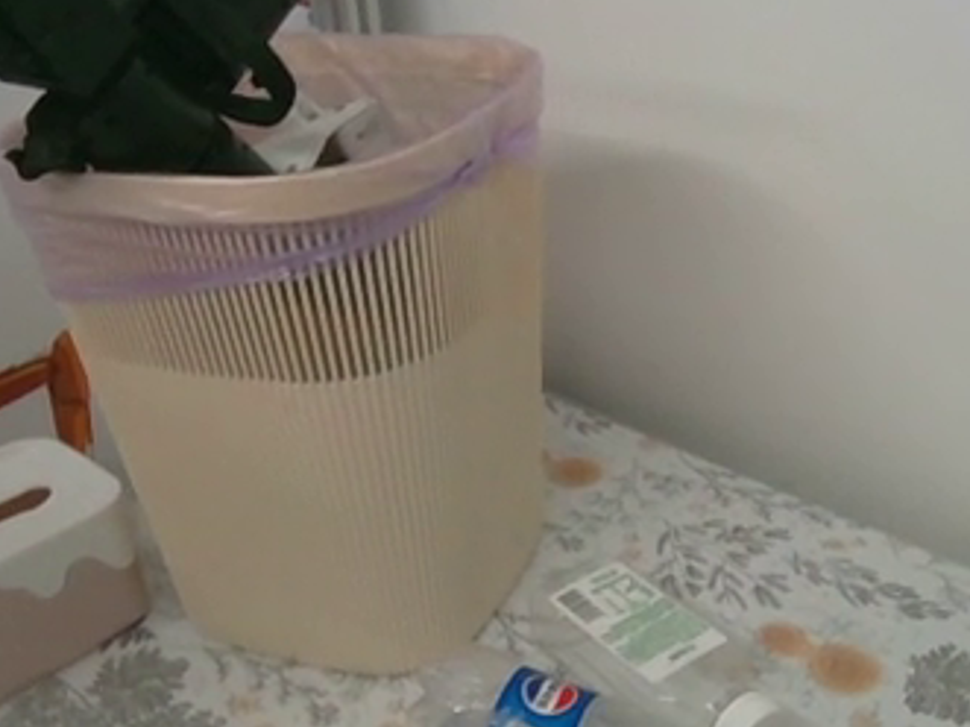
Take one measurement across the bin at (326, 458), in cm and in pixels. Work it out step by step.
Real span ≈ 28.9 cm
Opposite edges: (275, 130), (279, 655)
Apparent span = √((279 - 275)² + (655 - 130)²) = 525 px
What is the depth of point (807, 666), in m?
0.646
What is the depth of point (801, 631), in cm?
67.1
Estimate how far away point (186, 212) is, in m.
0.479
